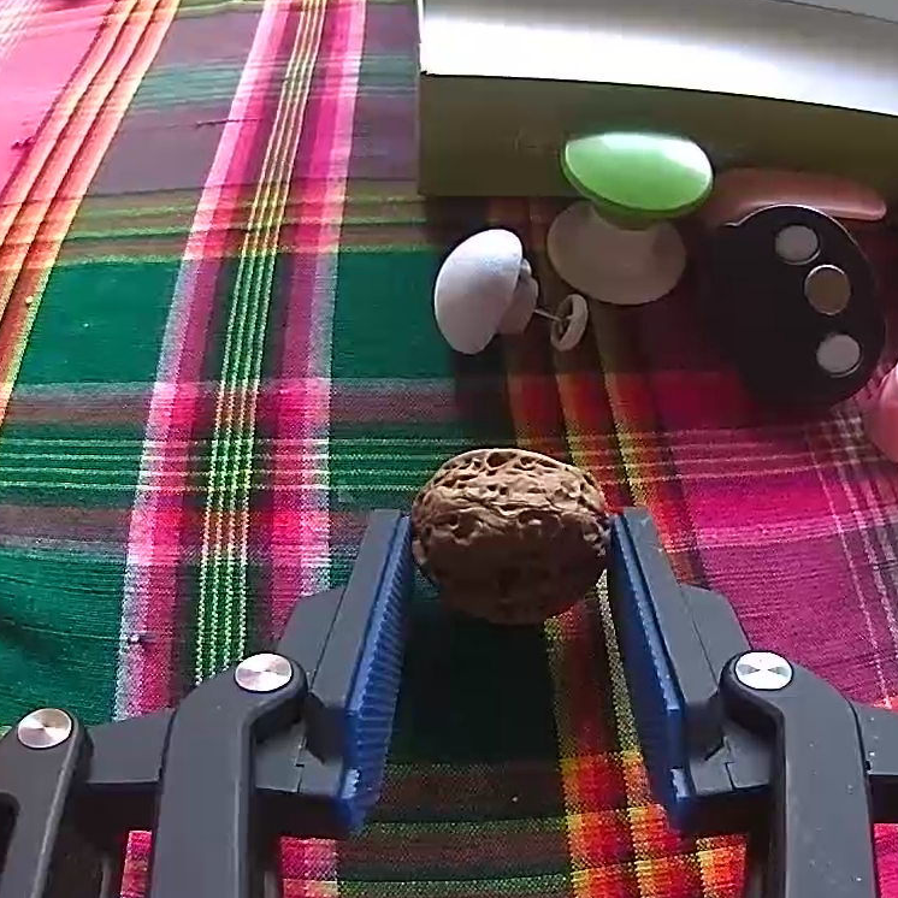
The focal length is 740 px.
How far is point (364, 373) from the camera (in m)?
0.152
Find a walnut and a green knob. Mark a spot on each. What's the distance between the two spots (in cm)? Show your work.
Walnut: pixel (510, 531), depth ≈ 10.4 cm
Green knob: pixel (644, 177), depth ≈ 15.2 cm
Offset in the image plane ≈ 6.8 cm
Depth offset = 15.2 − 10.4 = 4.8 cm
Distance = √(offset in the image plane² + depth offset²) = √(6.8² + 4.8²) = 8.3 cm
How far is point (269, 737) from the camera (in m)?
0.069
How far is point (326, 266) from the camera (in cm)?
17.0
